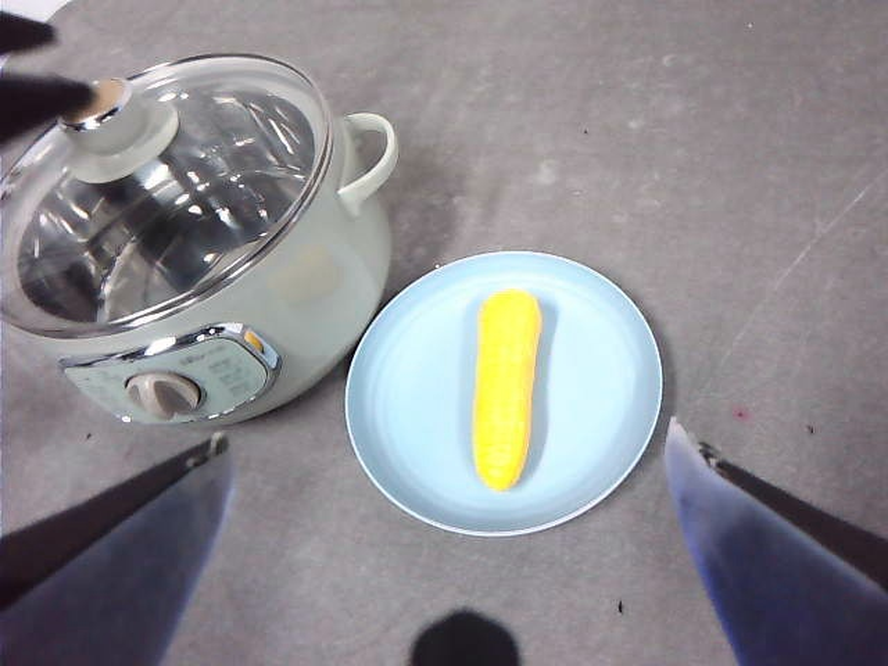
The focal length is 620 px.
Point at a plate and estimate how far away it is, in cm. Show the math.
Location: (600, 373)
Opposite edges: (346, 394), (661, 394)
Size in the image = 661 − 346 = 315 px
True size ≈ 19.8 cm
Depth = focal length × true size / size in the image = 620 × 19.8 / 315 = 39.0 cm
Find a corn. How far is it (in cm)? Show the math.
Location: (509, 319)
Opposite edges: (499, 490), (511, 289)
Size in the image = √((511 − 499)² + (490 − 289)²) = 201 px
True size ≈ 13.1 cm
Depth = focal length × true size / size in the image = 620 × 13.1 / 201 = 40.4 cm
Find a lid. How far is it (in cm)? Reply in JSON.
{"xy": [158, 190], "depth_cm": 47.5}
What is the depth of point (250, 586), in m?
0.378
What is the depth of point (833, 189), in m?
0.447
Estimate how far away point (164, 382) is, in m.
0.354
